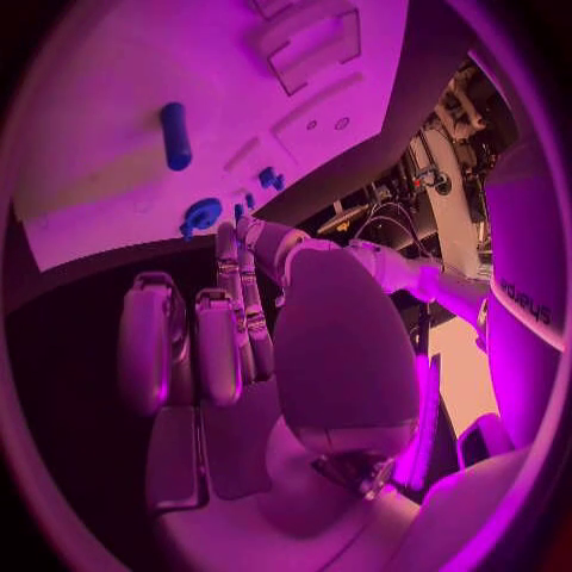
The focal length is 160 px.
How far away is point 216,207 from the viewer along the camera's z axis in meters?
0.220

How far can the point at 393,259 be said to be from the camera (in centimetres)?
36.2

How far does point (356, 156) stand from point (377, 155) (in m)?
0.088

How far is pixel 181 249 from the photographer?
31.6 cm

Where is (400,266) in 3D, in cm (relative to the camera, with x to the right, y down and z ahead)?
(33.0, -4.3, 36.9)

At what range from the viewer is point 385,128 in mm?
203

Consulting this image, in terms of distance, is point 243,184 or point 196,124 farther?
point 243,184

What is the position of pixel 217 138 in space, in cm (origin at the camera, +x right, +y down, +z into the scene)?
(-6.2, -11.4, 12.2)

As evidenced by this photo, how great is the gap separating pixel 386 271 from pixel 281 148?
0.338m

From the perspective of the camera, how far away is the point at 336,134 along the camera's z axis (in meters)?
0.185

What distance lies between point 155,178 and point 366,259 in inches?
15.28

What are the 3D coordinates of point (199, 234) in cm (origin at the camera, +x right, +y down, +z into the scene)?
(-17.3, -8.7, 30.3)

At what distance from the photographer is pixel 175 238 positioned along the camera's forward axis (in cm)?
25.6

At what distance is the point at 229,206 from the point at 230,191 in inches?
1.77

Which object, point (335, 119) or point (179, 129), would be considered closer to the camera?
point (179, 129)

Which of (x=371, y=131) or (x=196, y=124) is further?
(x=371, y=131)

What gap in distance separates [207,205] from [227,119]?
11.7cm

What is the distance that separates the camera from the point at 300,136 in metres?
0.166

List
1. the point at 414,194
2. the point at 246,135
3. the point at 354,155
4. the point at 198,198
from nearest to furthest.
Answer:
the point at 246,135 → the point at 198,198 → the point at 354,155 → the point at 414,194

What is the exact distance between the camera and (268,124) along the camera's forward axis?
135 mm

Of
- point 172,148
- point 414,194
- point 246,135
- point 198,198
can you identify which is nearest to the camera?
point 172,148

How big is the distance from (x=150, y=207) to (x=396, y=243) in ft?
5.312

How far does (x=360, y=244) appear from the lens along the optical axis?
1.131ft
